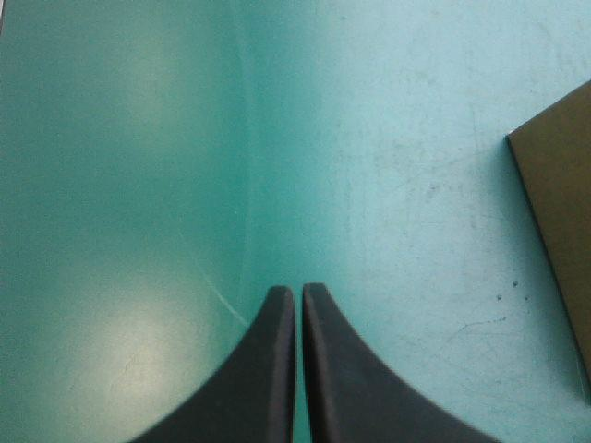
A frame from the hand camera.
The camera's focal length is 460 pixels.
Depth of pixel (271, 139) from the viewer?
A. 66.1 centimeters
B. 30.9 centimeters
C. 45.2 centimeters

B. 30.9 centimeters

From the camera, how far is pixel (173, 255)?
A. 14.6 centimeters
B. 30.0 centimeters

B. 30.0 centimeters

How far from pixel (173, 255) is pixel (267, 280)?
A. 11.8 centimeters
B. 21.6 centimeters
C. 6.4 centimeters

C. 6.4 centimeters

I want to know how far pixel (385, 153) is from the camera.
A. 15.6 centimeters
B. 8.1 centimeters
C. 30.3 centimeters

C. 30.3 centimeters

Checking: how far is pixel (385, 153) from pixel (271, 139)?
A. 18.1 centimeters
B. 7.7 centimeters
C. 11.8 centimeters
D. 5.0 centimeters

B. 7.7 centimeters

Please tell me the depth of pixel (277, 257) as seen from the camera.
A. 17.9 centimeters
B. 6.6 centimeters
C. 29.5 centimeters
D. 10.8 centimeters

C. 29.5 centimeters

